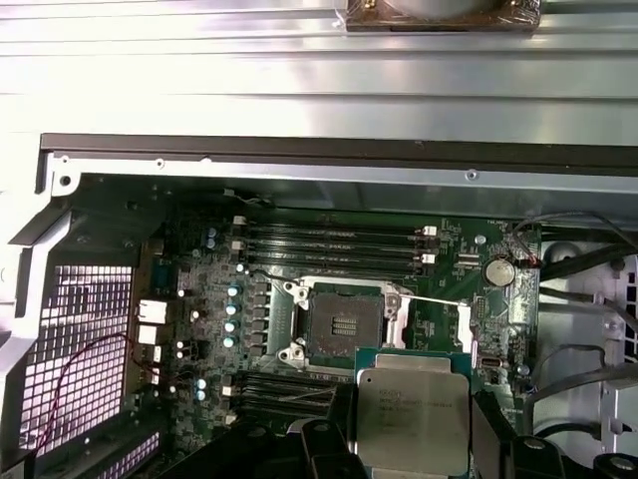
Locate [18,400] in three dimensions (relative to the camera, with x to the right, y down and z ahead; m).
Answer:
(-0.147, 0.076, 0.193)

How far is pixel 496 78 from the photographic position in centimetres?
29.7

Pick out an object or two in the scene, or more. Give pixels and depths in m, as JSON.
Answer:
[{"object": "small flat square cpu", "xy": [413, 417], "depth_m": 0.140}, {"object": "green motherboard", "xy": [300, 329], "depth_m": 0.302}]

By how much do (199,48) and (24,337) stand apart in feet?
0.881

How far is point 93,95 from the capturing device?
0.364m

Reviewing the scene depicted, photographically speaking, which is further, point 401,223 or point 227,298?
point 227,298

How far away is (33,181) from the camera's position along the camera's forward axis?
0.187 metres

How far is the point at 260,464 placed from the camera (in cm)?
10.0

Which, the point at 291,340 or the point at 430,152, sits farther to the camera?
the point at 291,340

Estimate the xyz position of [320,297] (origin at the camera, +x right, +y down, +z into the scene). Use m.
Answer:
(0.002, 0.038, 0.299)

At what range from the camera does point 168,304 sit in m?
0.298

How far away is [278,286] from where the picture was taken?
0.306 metres

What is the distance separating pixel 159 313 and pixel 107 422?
8.0 centimetres

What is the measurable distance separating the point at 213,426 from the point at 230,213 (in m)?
0.168

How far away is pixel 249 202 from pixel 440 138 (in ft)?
0.499

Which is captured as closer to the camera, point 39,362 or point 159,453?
point 39,362

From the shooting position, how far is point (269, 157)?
0.169 metres

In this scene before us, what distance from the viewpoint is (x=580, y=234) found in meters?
0.283
